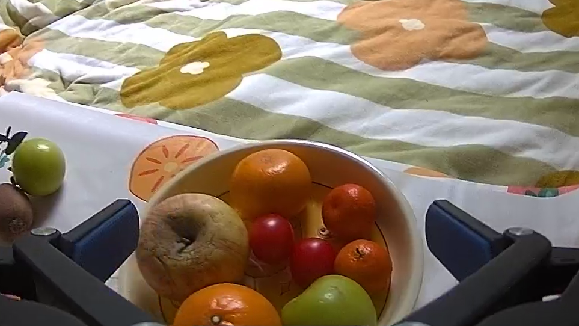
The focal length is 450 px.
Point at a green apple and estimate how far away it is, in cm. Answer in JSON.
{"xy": [333, 299], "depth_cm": 22.5}
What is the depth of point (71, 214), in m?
0.368
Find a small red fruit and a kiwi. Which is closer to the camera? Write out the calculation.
Small red fruit: at (270, 231), depth ≈ 28.1 cm
Kiwi: at (9, 215), depth ≈ 33.6 cm
Comparison: 28.1 < 33.6
Closer to the camera: small red fruit
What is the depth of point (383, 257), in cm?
26.2
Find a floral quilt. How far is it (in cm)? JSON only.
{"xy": [477, 55], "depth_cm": 73.4}
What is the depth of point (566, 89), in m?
0.609
